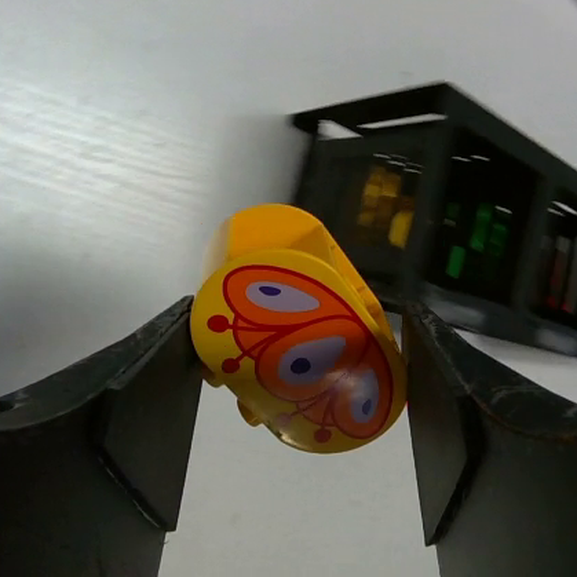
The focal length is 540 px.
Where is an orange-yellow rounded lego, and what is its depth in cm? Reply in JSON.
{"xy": [289, 329], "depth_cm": 12.3}
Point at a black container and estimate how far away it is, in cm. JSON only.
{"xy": [459, 215], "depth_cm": 33.1}
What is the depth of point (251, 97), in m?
0.330
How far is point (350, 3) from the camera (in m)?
0.370
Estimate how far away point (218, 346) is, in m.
0.125
